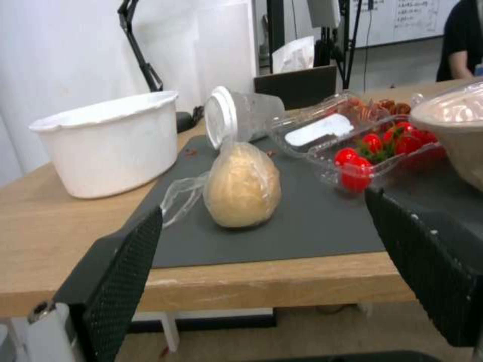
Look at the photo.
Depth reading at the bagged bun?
The depth is 23.6 cm.
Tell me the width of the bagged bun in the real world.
About 7.5 cm.
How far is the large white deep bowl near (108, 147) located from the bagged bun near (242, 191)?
I get 21.9 cm.
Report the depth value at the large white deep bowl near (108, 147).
34.1 cm, roughly.
